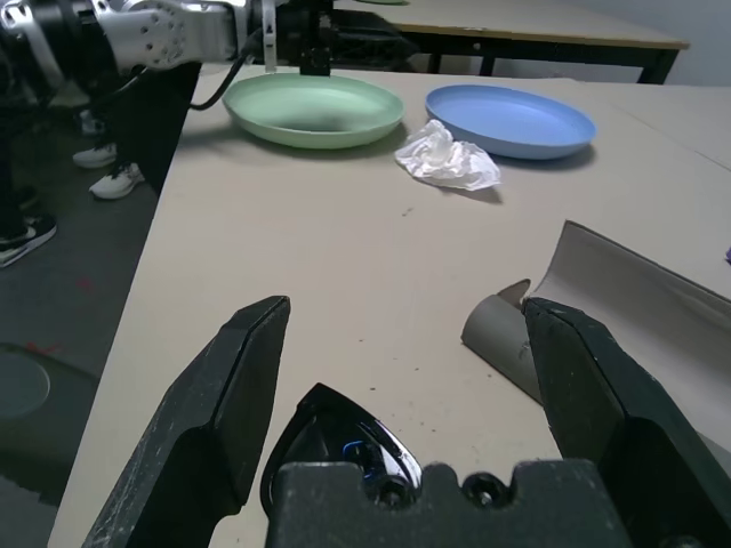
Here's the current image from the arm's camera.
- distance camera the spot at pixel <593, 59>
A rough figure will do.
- Roughly 1.20 m
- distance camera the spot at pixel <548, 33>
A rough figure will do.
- Roughly 1.11 m
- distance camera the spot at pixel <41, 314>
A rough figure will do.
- Roughly 1.14 m
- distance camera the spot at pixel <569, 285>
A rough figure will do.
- Roughly 0.28 m
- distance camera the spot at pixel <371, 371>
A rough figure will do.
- Roughly 0.22 m
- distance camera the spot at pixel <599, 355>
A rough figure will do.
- Roughly 0.09 m
